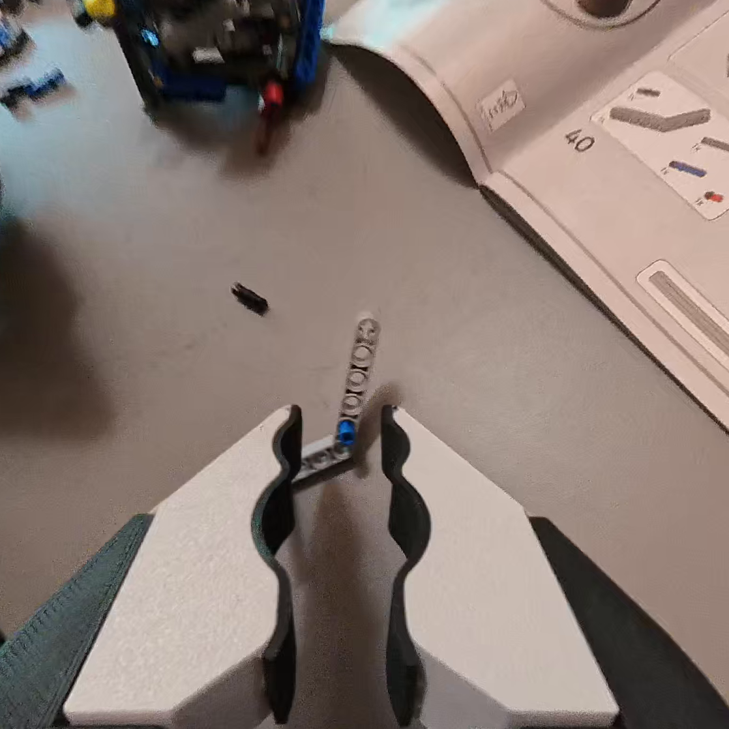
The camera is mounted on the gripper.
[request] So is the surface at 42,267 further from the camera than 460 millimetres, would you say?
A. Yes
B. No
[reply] B. No
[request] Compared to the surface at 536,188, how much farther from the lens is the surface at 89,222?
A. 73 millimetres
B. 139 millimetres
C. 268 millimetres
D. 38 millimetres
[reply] A. 73 millimetres
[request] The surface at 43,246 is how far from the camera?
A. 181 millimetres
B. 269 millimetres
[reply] B. 269 millimetres
